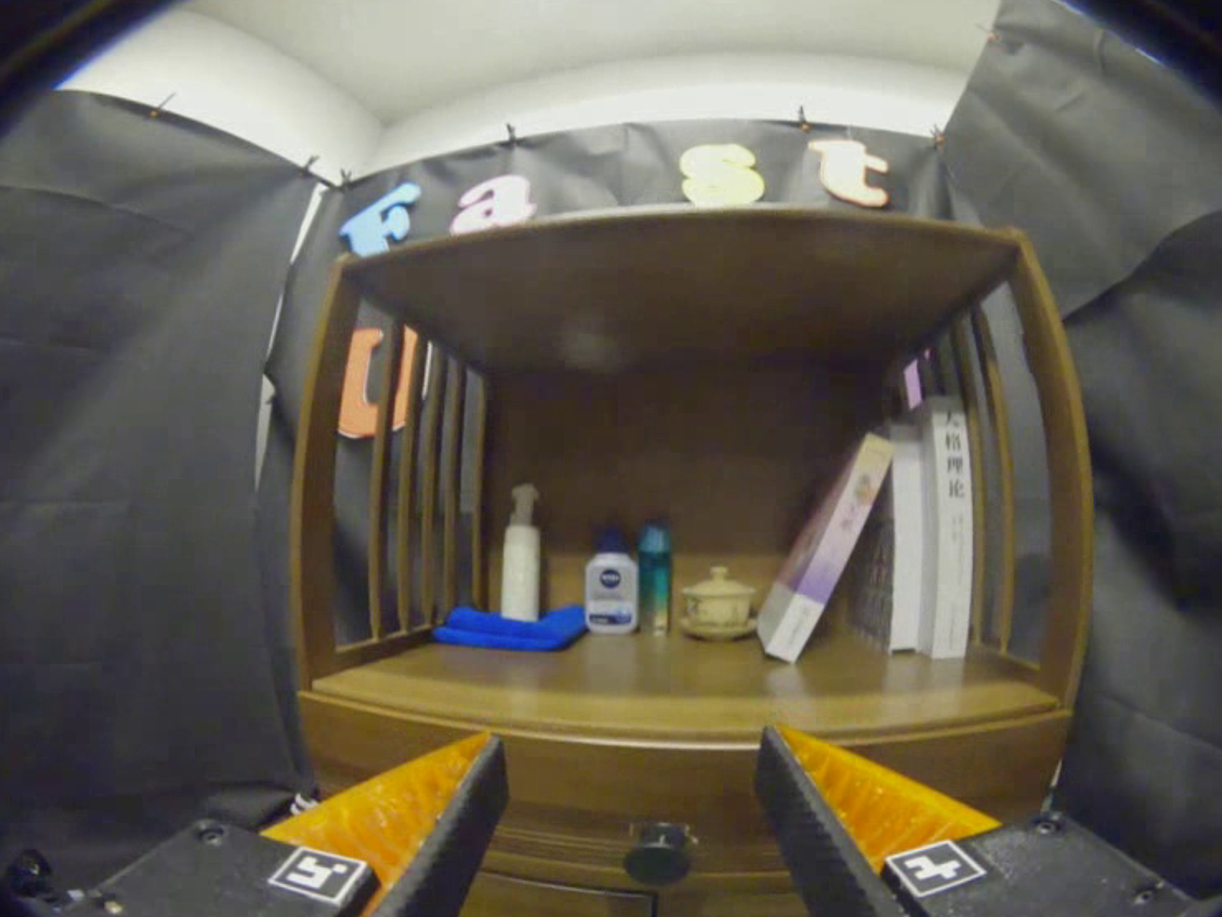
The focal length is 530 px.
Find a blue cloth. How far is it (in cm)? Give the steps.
Position in the image: (474, 628)
Edge pixels: (435, 629), (585, 627)
Apparent size = sqrt((585 - 435)**2 + (629 - 627)**2) = 150 px
Physical size ~ 15.9 cm
Depth = focal length * physical size / apparent size = 530 * 15.9 / 150 = 56.2 cm
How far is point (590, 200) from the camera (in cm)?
104.6
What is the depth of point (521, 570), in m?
0.60
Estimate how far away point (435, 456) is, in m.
0.53
